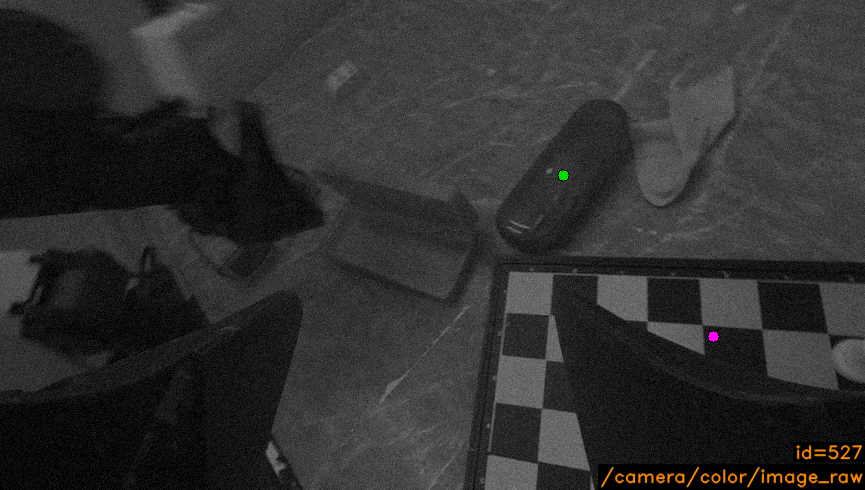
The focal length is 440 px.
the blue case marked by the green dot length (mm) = 158
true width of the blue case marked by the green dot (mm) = 60
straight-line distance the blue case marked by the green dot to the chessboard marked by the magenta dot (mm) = 168
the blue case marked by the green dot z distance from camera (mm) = 382
